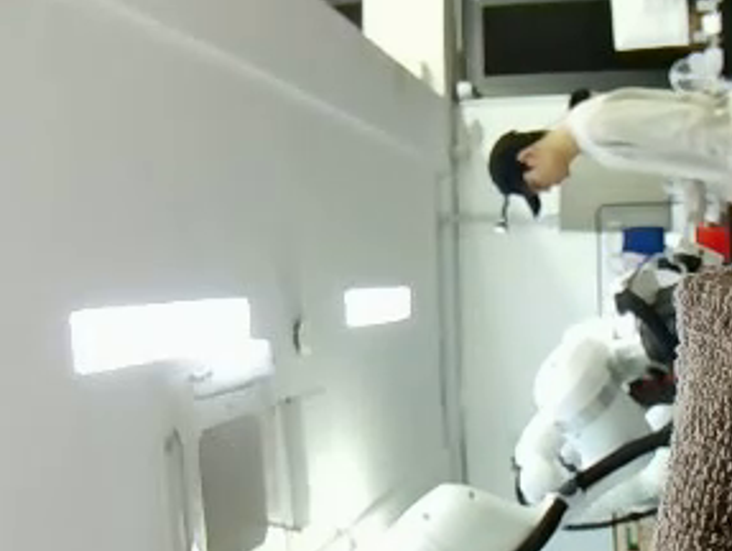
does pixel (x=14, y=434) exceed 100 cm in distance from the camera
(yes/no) Yes
